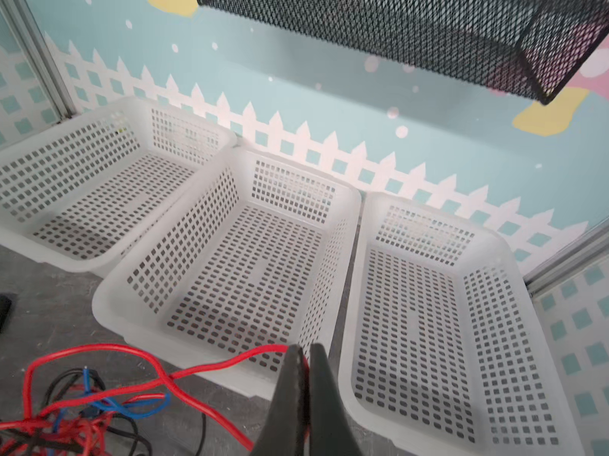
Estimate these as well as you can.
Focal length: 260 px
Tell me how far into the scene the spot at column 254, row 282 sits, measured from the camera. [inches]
From the lens, the spot at column 254, row 282 is about 17.0 in away.
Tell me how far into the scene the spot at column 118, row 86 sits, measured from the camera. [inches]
From the lens, the spot at column 118, row 86 is about 22.8 in away.
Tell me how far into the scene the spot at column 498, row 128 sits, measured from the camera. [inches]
From the lens, the spot at column 498, row 128 is about 15.9 in away.
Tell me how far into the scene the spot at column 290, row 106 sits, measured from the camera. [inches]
From the lens, the spot at column 290, row 106 is about 19.2 in away.
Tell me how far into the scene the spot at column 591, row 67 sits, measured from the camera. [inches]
From the lens, the spot at column 591, row 67 is about 12.9 in away.
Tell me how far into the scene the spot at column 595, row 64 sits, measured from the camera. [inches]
From the lens, the spot at column 595, row 64 is about 12.7 in away.
